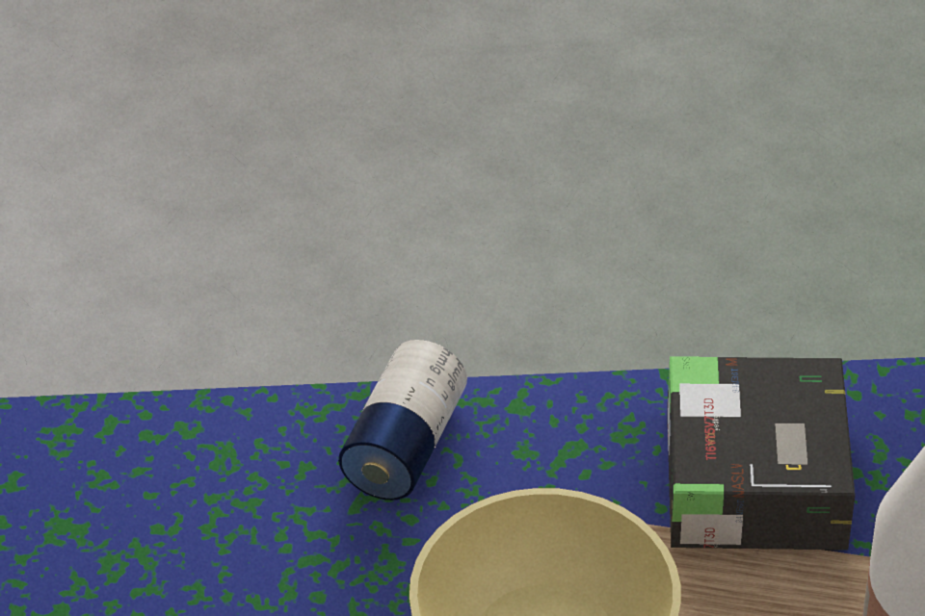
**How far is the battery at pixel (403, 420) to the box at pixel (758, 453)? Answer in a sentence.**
The estimated distance from the box at pixel (758, 453) to the battery at pixel (403, 420) is 14.2 centimeters.

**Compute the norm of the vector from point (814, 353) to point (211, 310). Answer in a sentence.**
From point (814, 353) to point (211, 310) it is 53.6 centimeters.

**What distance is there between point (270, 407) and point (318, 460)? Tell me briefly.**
Straight-line distance, point (270, 407) to point (318, 460): 3.7 centimeters.

